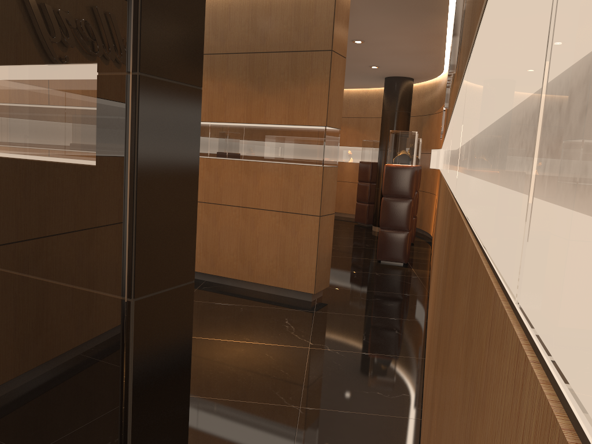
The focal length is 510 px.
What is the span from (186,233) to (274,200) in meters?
3.25

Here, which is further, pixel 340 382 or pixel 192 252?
pixel 340 382

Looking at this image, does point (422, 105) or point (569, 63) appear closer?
point (569, 63)

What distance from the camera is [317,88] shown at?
5193 mm

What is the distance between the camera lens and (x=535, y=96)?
1.18 feet

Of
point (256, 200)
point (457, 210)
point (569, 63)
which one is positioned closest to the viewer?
point (569, 63)

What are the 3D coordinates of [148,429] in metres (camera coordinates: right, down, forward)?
(-0.64, 0.90, 2.21)

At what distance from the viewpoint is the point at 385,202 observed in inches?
303

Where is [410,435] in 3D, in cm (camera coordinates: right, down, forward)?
(65, 122, 293)

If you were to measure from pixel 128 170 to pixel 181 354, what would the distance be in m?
0.90

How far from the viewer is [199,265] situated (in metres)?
6.04

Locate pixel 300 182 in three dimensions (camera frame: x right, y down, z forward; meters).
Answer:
(0.05, -0.41, 5.37)

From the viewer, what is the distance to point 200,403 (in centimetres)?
315

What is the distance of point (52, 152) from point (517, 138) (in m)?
1.48

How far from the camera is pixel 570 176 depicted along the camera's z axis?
24 cm

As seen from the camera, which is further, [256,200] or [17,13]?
[256,200]

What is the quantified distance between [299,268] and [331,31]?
2435 millimetres

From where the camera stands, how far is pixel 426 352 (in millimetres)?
3413

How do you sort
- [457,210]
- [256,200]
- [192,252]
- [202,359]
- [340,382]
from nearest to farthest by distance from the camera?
[457,210], [192,252], [340,382], [202,359], [256,200]

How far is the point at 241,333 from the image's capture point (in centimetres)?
440

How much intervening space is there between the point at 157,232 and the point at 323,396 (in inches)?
71.1

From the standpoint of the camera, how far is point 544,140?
1.03ft

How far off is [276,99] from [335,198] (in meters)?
1.24
